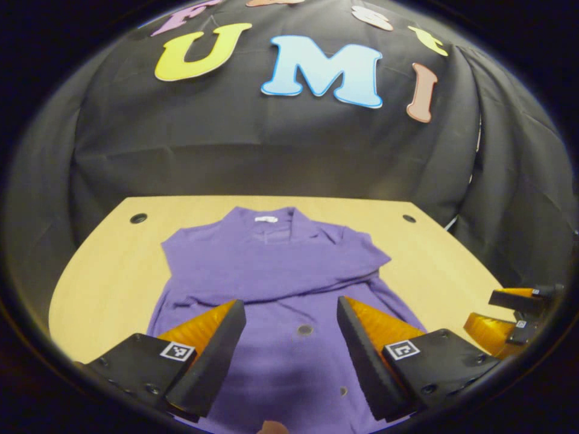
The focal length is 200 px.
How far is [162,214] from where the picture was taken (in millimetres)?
463

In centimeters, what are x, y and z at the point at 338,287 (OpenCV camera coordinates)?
(8.3, 13.5, 29.7)

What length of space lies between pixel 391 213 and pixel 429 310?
0.415 m

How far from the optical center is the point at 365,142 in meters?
0.565

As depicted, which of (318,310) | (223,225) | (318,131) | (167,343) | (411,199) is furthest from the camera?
(411,199)

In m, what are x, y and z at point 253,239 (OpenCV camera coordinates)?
(-0.078, 0.056, 0.412)

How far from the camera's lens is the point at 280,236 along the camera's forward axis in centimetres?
43.9

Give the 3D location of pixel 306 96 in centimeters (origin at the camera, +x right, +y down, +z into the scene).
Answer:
(4.9, -41.6, 47.9)

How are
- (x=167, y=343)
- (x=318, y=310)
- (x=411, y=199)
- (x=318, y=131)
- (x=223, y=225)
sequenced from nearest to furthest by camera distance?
(x=167, y=343), (x=318, y=310), (x=223, y=225), (x=318, y=131), (x=411, y=199)

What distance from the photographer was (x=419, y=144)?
0.574 m

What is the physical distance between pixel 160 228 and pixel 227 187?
0.277 m

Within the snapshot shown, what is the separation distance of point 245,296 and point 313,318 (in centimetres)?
10.7

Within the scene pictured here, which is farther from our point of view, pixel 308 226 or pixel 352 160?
pixel 352 160

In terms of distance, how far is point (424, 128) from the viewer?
0.535m

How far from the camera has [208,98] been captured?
1.500ft

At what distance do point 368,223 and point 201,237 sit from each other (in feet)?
1.452

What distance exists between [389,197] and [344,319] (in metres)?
0.724

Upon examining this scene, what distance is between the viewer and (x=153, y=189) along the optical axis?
22.72 inches

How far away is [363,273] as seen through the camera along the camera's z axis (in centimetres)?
28.9

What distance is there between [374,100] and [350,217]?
0.450 metres

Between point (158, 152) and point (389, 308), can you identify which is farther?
point (158, 152)

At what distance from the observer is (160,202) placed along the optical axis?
1.725 ft

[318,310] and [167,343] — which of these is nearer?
[167,343]
